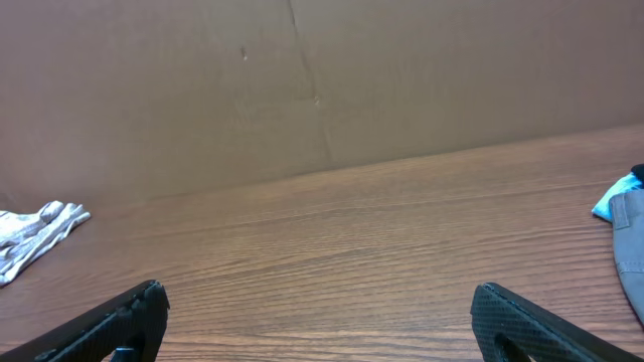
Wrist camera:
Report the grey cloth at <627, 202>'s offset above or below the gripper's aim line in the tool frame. Down 8.7 centimetres
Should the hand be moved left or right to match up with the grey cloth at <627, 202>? Right
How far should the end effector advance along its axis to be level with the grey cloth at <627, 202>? Approximately 22.0 centimetres
